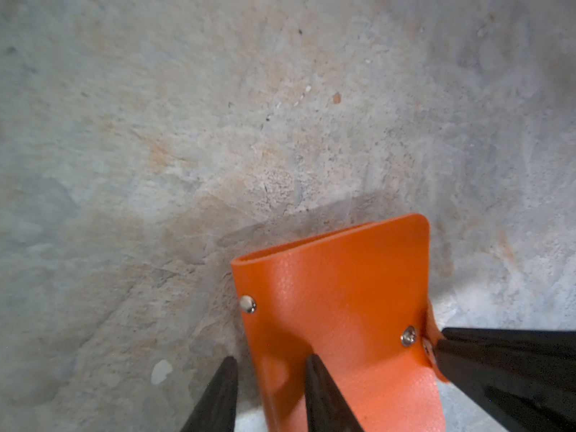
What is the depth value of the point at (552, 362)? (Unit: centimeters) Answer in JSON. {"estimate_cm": 7.1}
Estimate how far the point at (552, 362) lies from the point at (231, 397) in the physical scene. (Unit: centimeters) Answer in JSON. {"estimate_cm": 9.5}
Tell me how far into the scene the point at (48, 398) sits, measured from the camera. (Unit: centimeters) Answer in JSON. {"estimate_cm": 7.2}
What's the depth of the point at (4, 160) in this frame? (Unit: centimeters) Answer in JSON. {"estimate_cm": 6.4}
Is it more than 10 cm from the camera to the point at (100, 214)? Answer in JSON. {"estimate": false}
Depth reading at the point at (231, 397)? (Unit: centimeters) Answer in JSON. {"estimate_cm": 7.7}
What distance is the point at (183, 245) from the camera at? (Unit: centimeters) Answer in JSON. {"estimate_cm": 8.3}
